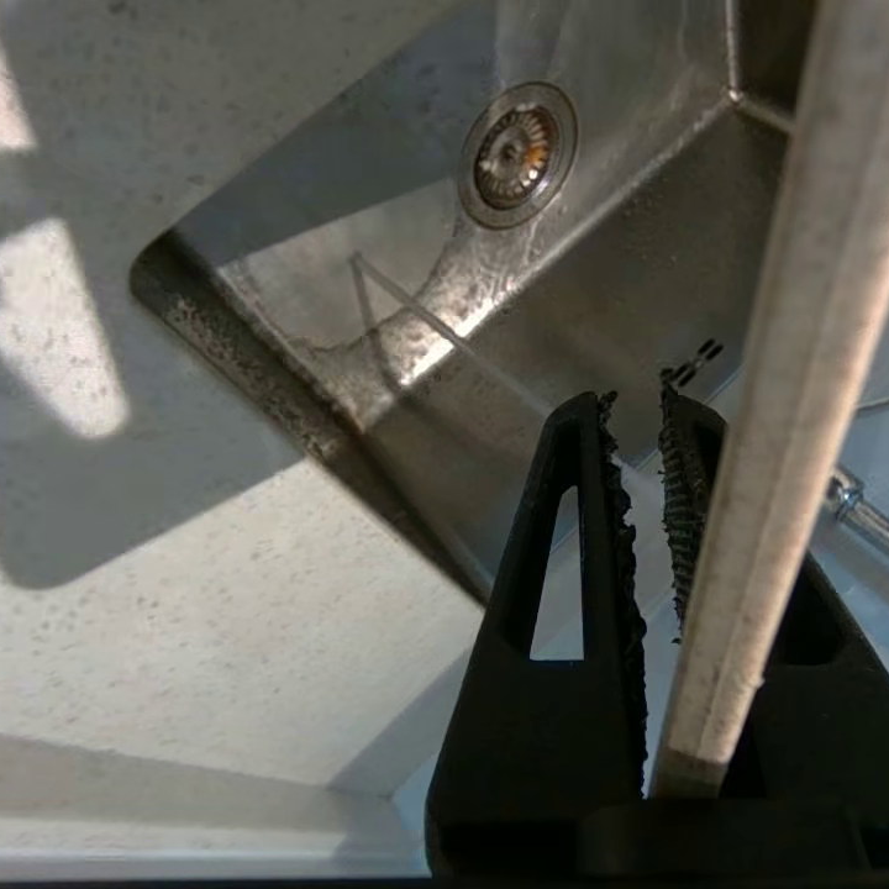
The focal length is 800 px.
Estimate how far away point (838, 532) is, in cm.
64.1
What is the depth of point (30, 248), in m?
0.207
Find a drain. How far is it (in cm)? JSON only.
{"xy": [517, 152], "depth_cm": 60.6}
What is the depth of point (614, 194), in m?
0.703
